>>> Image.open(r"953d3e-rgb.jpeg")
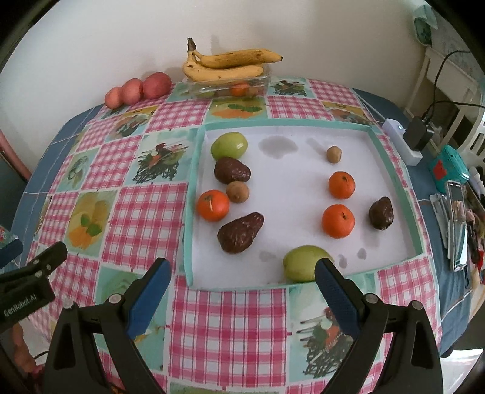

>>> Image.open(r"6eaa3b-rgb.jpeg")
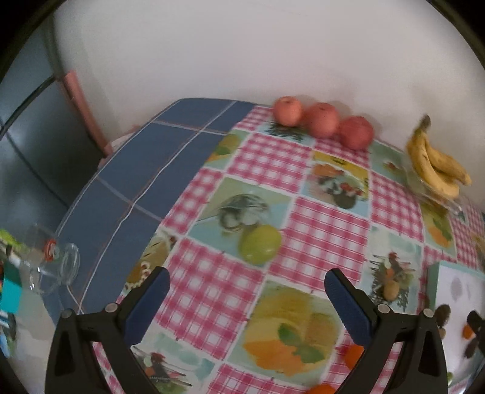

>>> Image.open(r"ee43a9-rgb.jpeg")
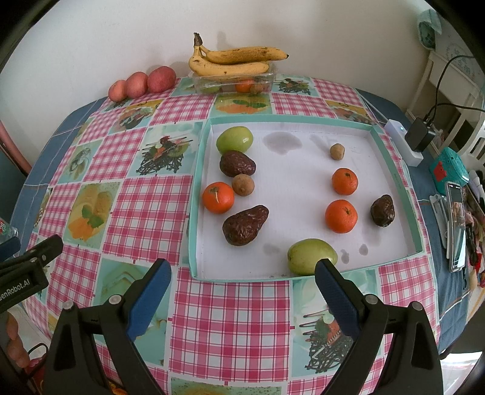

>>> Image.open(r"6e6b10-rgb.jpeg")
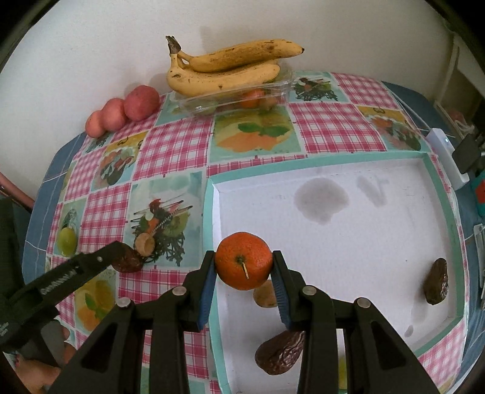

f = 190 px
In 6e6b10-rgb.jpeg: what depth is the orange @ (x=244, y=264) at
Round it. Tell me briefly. About 10 cm.
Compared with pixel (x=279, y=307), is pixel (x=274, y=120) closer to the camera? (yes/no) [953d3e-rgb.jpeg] no
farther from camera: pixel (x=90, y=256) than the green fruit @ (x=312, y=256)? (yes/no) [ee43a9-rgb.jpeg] yes
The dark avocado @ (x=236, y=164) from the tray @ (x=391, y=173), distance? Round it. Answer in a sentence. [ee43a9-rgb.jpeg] My estimate is 23 cm.
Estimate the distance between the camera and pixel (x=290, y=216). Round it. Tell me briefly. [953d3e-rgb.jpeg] Depth: 21 cm.
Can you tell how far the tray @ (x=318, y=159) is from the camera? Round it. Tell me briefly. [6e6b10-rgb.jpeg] 16 cm.
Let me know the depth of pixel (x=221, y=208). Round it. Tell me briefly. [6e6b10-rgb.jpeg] Depth: 19 cm.
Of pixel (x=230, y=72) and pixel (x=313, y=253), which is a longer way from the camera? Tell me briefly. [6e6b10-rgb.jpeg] Looks like pixel (x=230, y=72).
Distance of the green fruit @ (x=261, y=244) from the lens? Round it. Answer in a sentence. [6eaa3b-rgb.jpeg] The depth is 20 cm.
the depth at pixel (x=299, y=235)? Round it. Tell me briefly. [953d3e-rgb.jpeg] Estimated at 20 cm.
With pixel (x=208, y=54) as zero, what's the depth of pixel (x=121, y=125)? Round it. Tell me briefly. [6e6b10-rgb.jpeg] About 11 cm further away.
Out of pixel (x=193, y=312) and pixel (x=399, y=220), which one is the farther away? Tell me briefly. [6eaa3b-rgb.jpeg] Farther: pixel (x=399, y=220)
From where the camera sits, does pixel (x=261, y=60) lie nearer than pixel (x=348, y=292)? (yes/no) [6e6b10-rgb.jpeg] no
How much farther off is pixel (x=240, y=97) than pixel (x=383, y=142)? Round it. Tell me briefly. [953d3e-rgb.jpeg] 8 cm.
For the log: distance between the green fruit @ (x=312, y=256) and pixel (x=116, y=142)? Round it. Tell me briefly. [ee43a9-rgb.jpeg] 38 cm or so.
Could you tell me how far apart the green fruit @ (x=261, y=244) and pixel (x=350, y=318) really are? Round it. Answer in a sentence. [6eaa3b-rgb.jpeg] My estimate is 13 cm.
